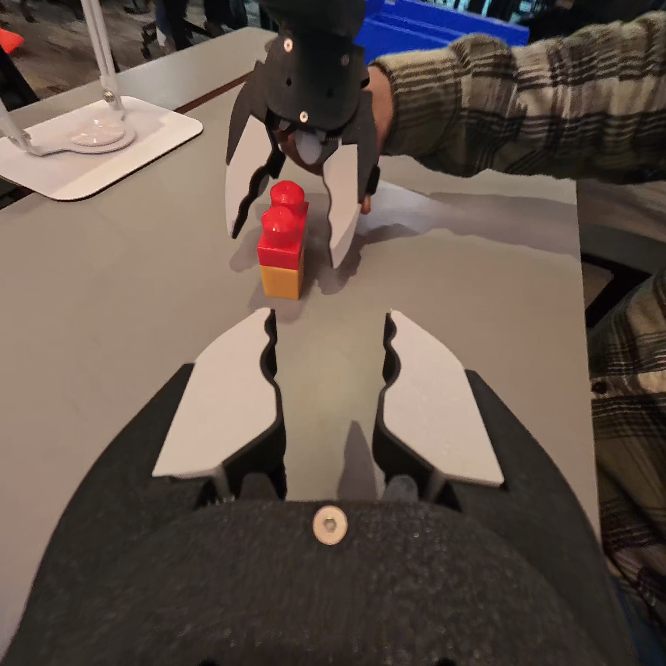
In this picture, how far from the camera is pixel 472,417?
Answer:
0.075 m
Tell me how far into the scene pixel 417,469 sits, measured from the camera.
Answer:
0.066 m
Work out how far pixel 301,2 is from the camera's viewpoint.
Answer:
0.125 m
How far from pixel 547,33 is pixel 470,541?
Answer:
2.236 m
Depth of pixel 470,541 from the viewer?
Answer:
0.048 m
